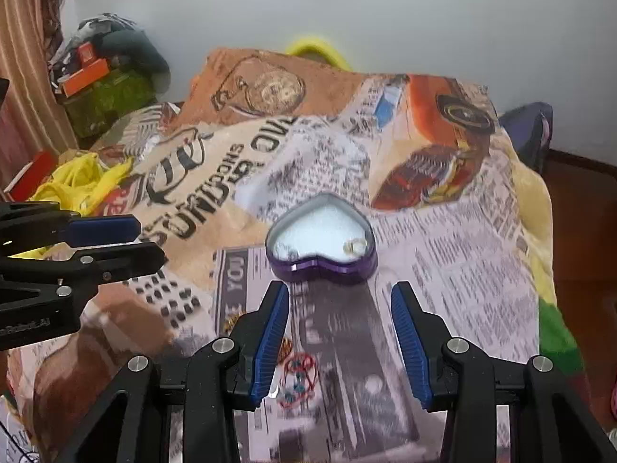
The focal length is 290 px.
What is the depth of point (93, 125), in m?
1.166
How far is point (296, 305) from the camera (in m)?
0.242
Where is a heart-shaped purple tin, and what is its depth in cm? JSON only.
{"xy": [323, 237], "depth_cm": 27.5}
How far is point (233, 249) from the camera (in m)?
0.292
